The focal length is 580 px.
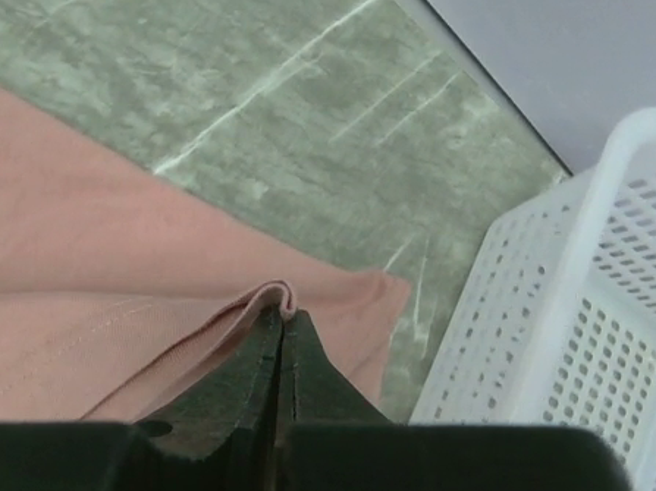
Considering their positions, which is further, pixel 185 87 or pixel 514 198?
pixel 514 198

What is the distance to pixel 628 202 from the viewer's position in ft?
0.98

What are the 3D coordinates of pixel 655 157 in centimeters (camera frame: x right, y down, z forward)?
(14.6, -3.9, 26.3)

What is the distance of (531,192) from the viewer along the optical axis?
0.36 m

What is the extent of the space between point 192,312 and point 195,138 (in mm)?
80

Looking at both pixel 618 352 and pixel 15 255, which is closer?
pixel 15 255

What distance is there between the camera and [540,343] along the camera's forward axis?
209 mm

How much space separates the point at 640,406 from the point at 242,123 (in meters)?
0.33

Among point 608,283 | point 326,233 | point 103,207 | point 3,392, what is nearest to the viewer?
point 3,392

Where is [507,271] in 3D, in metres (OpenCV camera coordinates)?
(0.087, 0.013, 0.284)

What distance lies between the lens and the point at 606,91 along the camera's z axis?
1.073 ft

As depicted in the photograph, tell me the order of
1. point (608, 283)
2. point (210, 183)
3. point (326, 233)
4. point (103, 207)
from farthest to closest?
point (608, 283) → point (326, 233) → point (210, 183) → point (103, 207)

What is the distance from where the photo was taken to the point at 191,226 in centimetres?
25.6

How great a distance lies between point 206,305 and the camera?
24.1cm

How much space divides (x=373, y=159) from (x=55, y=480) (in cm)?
28.3

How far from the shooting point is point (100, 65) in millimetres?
241

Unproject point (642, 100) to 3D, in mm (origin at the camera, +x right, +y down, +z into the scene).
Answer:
(171, -79, 320)

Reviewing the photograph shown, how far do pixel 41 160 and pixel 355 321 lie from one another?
0.513 ft

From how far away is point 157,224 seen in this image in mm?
250

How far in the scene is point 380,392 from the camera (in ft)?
0.99

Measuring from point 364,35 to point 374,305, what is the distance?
0.14 metres

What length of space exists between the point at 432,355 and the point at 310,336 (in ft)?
0.70

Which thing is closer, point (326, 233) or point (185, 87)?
point (185, 87)
